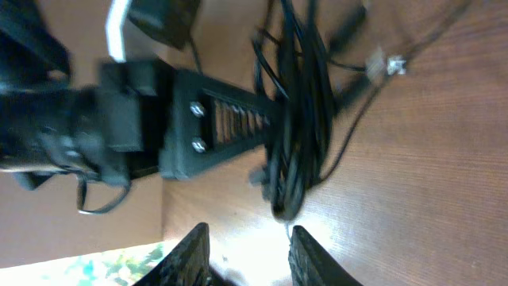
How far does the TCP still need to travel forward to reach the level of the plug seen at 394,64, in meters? 0.169 m
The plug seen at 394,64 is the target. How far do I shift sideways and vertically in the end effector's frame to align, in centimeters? right by 12.8 cm, then up by 3.9 cm
